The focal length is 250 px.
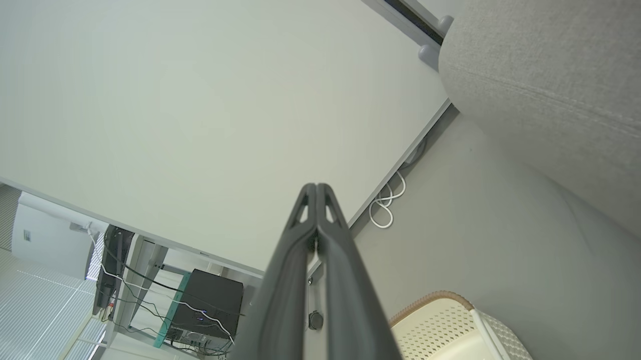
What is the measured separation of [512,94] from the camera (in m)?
0.236

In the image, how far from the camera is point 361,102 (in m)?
0.695

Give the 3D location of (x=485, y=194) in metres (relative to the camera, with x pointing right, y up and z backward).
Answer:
(0.395, -0.037, -0.572)

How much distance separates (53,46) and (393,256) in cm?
106.4

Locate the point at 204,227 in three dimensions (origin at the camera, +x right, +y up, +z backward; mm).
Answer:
(-409, -174, -872)

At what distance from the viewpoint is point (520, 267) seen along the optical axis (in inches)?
17.58

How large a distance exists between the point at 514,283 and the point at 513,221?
12.5 centimetres

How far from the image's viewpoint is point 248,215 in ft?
2.831

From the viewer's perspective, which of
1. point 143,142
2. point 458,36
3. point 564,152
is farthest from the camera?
point 143,142

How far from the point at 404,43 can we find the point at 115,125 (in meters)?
0.820

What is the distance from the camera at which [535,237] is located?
444 millimetres

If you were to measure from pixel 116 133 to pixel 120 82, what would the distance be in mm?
151

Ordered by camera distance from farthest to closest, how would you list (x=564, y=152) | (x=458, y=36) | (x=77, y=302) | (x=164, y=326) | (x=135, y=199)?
(x=77, y=302) → (x=164, y=326) → (x=135, y=199) → (x=458, y=36) → (x=564, y=152)

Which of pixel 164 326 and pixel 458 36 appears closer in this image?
pixel 458 36

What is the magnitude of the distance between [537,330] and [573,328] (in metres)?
0.053

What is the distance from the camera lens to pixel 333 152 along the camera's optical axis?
0.768 m

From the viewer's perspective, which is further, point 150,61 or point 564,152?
point 150,61

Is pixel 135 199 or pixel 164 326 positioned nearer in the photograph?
pixel 135 199

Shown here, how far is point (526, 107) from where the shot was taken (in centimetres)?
22.3

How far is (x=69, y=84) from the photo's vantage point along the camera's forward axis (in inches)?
23.80

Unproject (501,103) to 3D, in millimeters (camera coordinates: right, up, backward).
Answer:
(197, 82, -258)

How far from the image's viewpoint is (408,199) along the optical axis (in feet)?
2.624

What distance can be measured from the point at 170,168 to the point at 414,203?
766 mm
